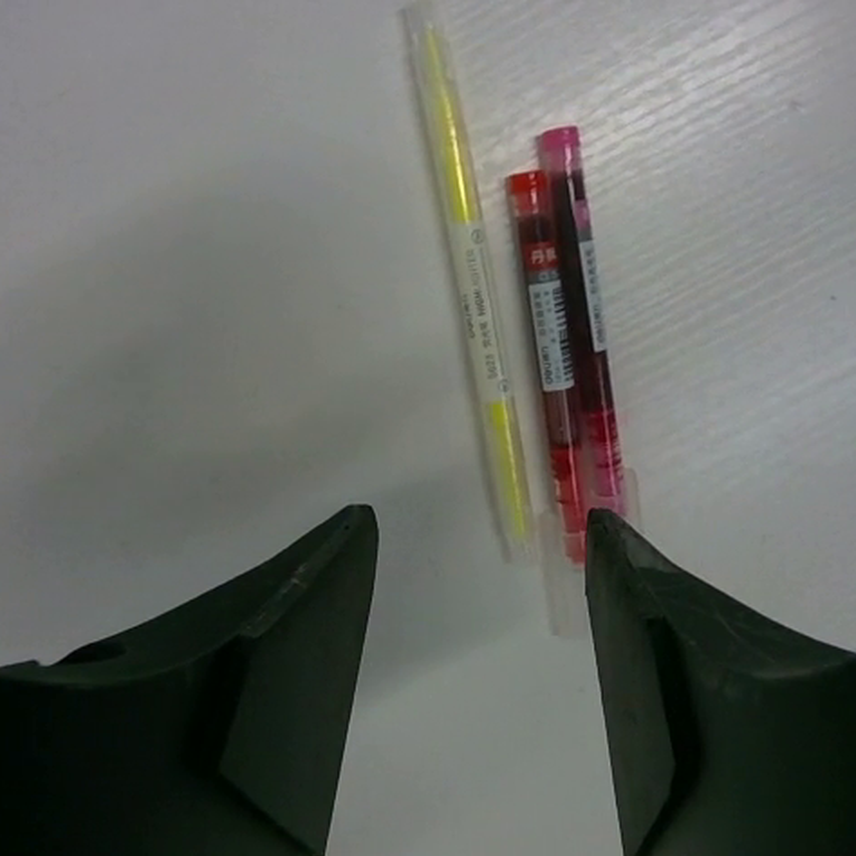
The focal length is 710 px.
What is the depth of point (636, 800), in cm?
9.3
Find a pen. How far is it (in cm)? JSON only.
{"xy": [530, 208], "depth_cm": 18.3}
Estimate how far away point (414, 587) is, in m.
0.21
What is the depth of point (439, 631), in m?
0.22
